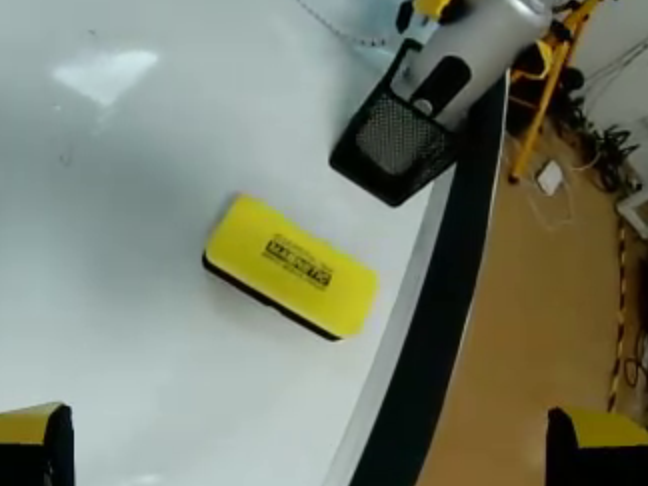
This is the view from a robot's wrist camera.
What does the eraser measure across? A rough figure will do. 5 cm.
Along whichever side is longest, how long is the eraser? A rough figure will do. 11 cm.
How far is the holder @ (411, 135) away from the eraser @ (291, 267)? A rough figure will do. 12 cm.
